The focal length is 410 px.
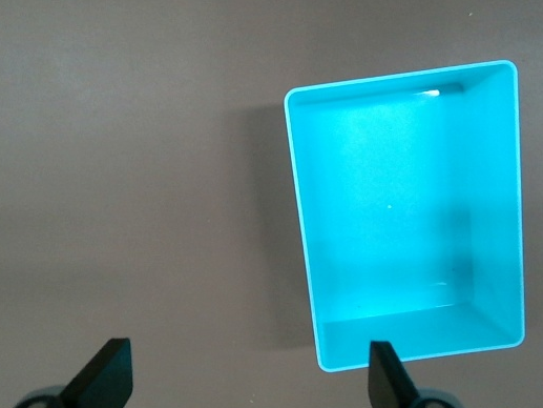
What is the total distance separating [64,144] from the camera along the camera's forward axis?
0.518 meters

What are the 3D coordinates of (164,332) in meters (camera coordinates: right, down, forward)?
(-0.148, 0.177, 0.563)

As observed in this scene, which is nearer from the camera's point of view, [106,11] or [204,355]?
[106,11]

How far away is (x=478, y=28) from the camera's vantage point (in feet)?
1.593

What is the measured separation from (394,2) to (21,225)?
0.551 m

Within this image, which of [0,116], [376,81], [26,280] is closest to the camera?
[376,81]

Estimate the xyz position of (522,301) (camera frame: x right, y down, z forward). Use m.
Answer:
(0.266, 0.103, 0.422)

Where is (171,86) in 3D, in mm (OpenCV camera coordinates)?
(-123, -145, 503)

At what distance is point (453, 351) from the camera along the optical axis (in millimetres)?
439

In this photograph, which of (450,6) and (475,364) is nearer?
(450,6)

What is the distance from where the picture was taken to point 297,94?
0.416 m

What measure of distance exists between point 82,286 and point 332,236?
0.343 m

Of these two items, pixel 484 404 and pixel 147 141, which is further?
pixel 484 404

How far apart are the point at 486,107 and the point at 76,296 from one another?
56.4 cm

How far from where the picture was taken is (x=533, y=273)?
540 mm

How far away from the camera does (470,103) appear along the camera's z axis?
476 mm

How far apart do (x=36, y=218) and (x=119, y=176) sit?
0.126 meters

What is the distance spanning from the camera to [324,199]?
1.716 ft

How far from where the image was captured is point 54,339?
567 millimetres

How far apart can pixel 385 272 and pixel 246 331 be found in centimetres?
20.6

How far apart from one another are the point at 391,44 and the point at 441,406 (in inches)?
18.54

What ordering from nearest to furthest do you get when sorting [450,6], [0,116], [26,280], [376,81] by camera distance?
1. [376,81]
2. [450,6]
3. [0,116]
4. [26,280]

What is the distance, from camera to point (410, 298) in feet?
1.784
